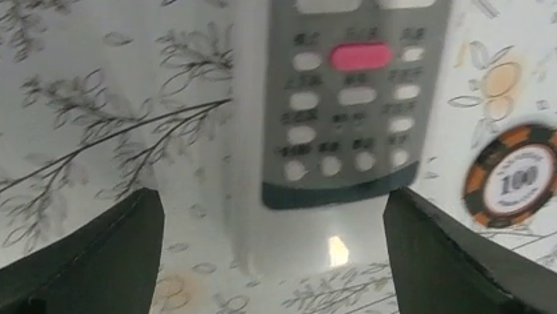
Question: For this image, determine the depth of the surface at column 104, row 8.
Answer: Roughly 12.5 cm.

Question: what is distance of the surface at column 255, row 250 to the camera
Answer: Approximately 15.7 cm.

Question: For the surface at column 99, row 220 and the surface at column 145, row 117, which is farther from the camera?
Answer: Probably the surface at column 145, row 117.

